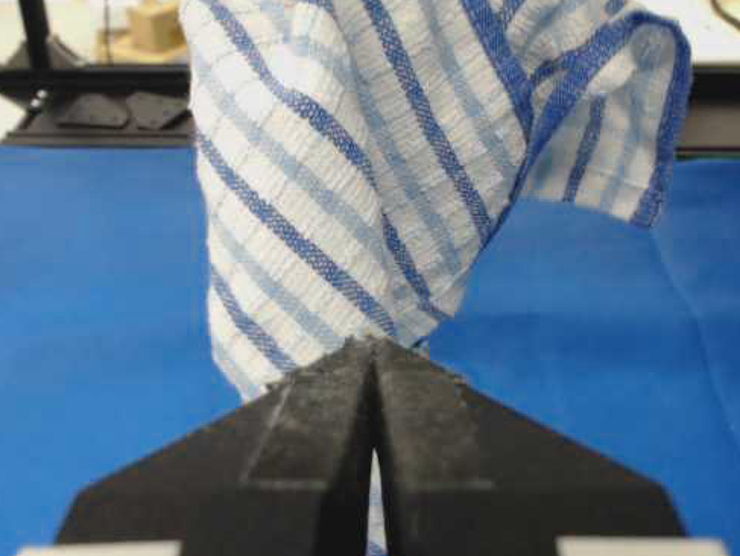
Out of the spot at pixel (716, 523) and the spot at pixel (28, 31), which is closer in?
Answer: spot at pixel (716, 523)
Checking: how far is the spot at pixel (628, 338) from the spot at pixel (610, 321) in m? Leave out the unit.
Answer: 0.020
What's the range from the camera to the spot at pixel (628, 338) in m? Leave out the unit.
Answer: 0.605
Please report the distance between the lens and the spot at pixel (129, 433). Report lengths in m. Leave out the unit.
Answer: 0.539
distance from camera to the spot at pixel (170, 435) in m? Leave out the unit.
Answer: 0.537
